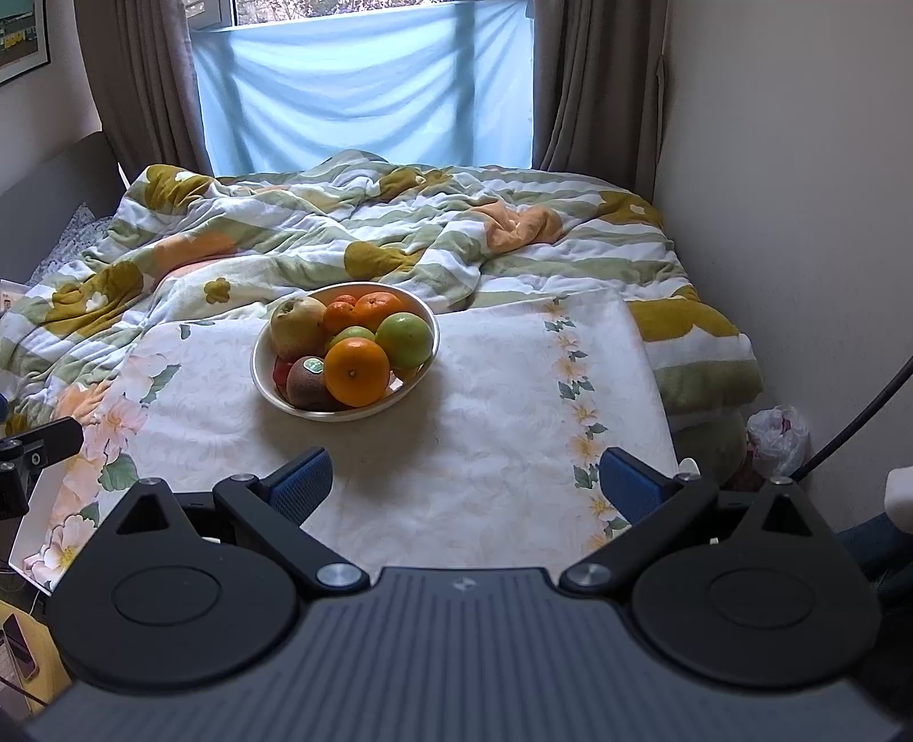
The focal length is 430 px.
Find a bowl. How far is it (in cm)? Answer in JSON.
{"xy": [263, 366], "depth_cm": 40.6}
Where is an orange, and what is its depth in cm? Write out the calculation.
Position in the image: (356, 371)
Opposite edges: (340, 341), (372, 403)
Size in the image = sqrt((372 - 340)^2 + (403 - 341)^2) = 70 px
Real size ≈ 5.9 cm
Distance = focal length * real size / size in the image = 430 * 5.9 / 70 = 36.2 cm
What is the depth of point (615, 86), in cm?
115.4
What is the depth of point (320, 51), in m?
1.200
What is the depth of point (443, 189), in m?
1.129
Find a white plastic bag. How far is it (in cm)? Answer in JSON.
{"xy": [779, 436], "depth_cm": 64.5}
